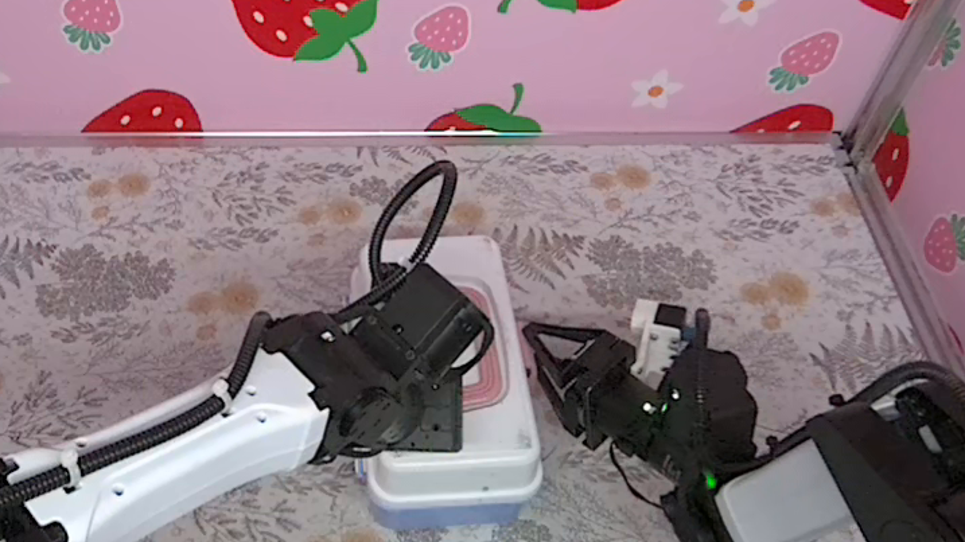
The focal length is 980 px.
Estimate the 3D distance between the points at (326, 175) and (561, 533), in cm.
51.0
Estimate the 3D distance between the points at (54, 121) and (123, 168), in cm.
12.5
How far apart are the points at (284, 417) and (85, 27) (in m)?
0.740
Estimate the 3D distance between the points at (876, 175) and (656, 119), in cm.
29.8
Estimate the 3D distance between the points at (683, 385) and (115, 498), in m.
0.468
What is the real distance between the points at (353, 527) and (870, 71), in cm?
84.6
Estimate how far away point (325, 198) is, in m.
1.187
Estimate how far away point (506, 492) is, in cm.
85.4
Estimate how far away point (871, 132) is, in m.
1.247
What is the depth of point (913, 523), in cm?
51.6
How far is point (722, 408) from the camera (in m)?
0.741
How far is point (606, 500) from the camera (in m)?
0.941
